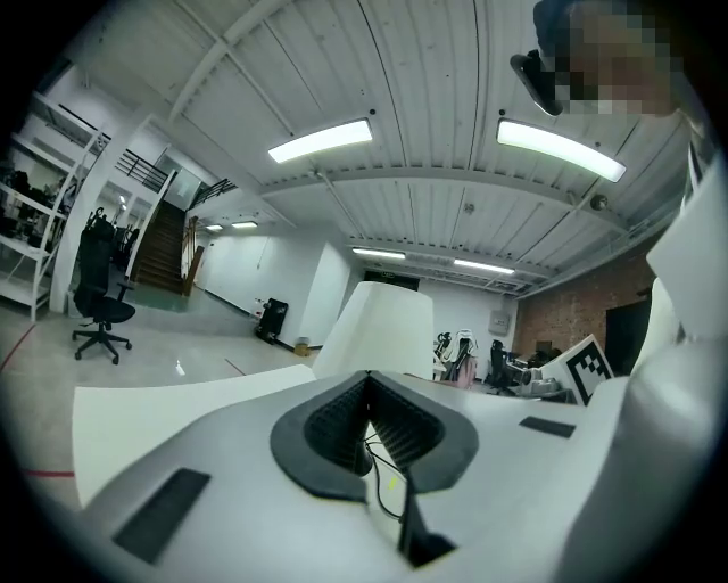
In this image, is pixel column 339, row 175 over 3.3 feet away from the camera?
[A] Yes [B] No
A
How far into the scene is pixel column 502, row 314, counting from the camera?
[A] 20.2 feet [B] 12.1 feet
B
What depth does the camera see pixel column 415, row 170 at?
[A] 5.6 feet [B] 3.8 feet [C] 8.5 feet [D] 12.7 feet
A
